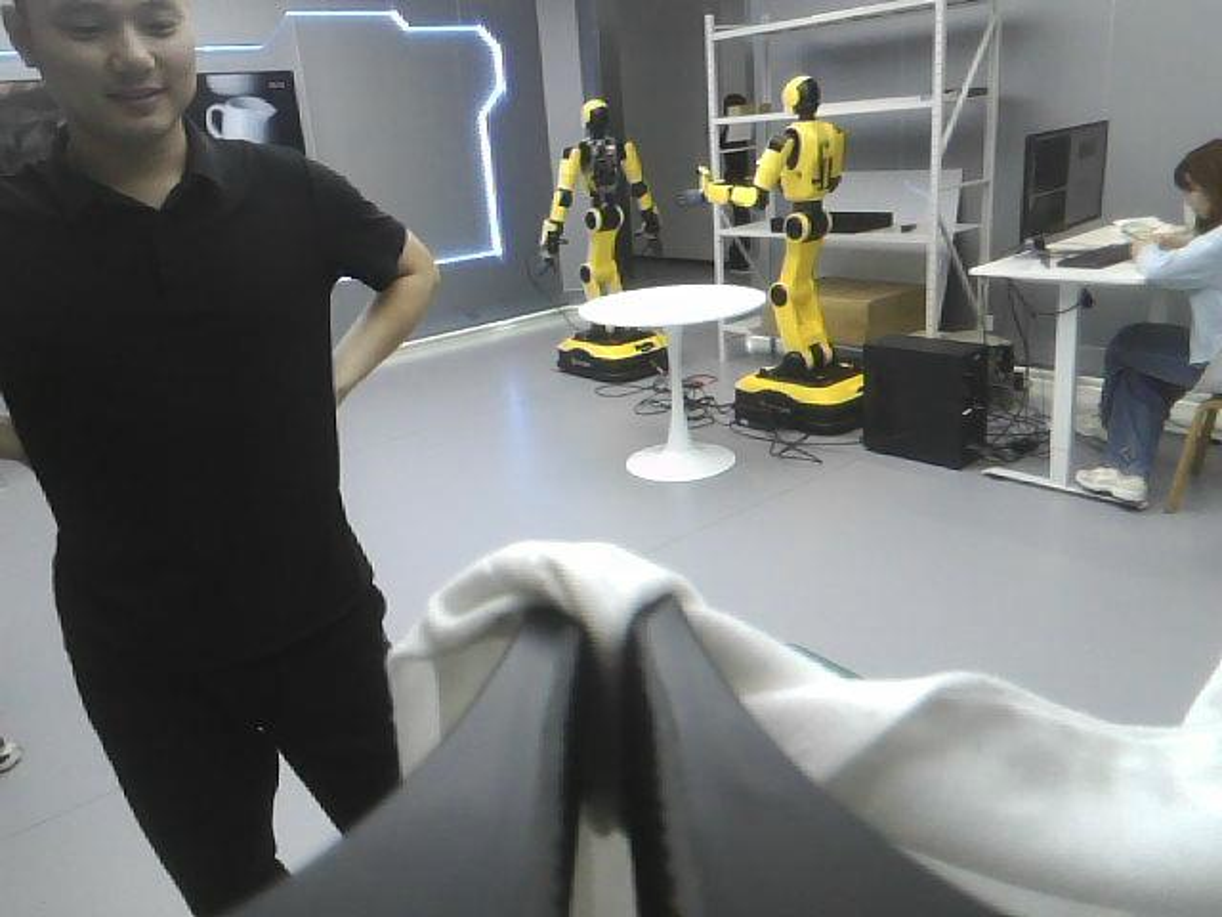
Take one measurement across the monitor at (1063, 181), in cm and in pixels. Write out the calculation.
Real span ≈ 34.5 cm
Opposite edges: (1061, 232), (1067, 129)
Span in pixels = √((1067 − 1061)² + (232 − 129)²) = 103 px
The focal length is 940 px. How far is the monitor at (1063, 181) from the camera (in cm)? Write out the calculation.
Distance from the camera = focal length × real span ÷ span in pixels = 940 × 34.5 ÷ 103 = 314.9 cm
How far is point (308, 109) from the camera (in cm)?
531.3
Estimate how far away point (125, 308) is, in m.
0.95
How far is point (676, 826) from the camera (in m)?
0.07
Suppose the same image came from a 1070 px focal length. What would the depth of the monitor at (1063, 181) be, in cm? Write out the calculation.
Distance from the camera = focal length × real span ÷ span in pixels = 1070 × 34.5 ÷ 103 = 358.4 cm
